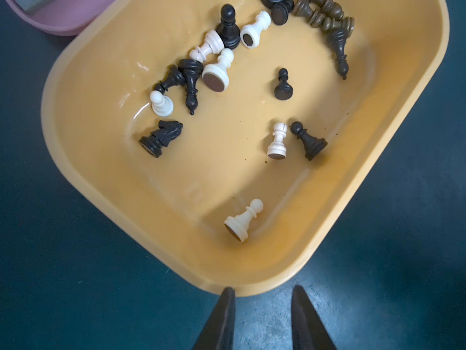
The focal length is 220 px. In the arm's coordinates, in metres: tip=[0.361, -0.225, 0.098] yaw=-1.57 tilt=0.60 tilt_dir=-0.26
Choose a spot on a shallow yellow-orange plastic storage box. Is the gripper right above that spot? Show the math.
Shallow yellow-orange plastic storage box: pixel (170, 197)
Spot straight below the gripper: (255, 285)
Offset right in the image ~ -0.057 m
Offset up in the image ~ 0.045 m
Image right, in the arm's axes = (cos(yaw), sin(yaw)) = (cos(-1.57), sin(-1.57)) = (0.001, -1.000)
Image up, in the arm's axes = (-sin(yaw), cos(yaw)) = (1.000, 0.001)
Move = offset right * image right + offset up * image up = -0.057 * (0.001, -1.000) + 0.045 * (1.000, 0.001) = (0.045, 0.057) m
New position = tip + move = (0.361, -0.225) + (0.045, 0.057) = (0.406, -0.168) m
Distance to move = sqrt(0.045**2 + 0.057**2) = 0.073 m
Lined up (within 0.02 m)? 0.073 >= 0.02, so no
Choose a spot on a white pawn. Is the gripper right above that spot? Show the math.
White pawn: pixel (238, 223)
Spot straight below the gripper: (255, 285)
Offset right in the image ~ -0.007 m
Offset up in the image ~ 0.027 m
Image right, in the arm's axes = (cos(yaw), sin(yaw)) = (cos(-1.57), sin(-1.57)) = (0.001, -1.000)
Image up, in the arm's axes = (-sin(yaw), cos(yaw)) = (1.000, 0.001)
Move = offset right * image right + offset up * image up = -0.007 * (0.001, -1.000) + 0.027 * (1.000, 0.001) = (0.027, 0.007) m
New position = tip + move = (0.361, -0.225) + (0.027, 0.007) = (0.388, -0.218) m
Distance to move = sqrt(0.027**2 + 0.007**2) = 0.028 m
Lined up (within 0.02 m)? 0.028 >= 0.02, so no
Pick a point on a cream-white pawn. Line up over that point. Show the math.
Cream-white pawn: pixel (161, 101)
Spot straight below the gripper: (255, 285)
Offset right in the image ~ -0.062 m
Offset up in the image ~ 0.110 m
Image right, in the arm's axes = (cos(yaw), sin(yaw)) = (cos(-1.57), sin(-1.57)) = (0.001, -1.000)
Image up, in the arm's axes = (-sin(yaw), cos(yaw)) = (1.000, 0.001)
Move = offset right * image right + offset up * image up = -0.062 * (0.001, -1.000) + 0.110 * (1.000, 0.001) = (0.110, 0.062) m
New position = tip + move = (0.361, -0.225) + (0.110, 0.062) = (0.471, -0.163) m
Distance to move = sqrt(0.110**2 + 0.062**2) = 0.126 m
Lined up before moving (within 0.02 m)? 0.126 >= 0.02, so no
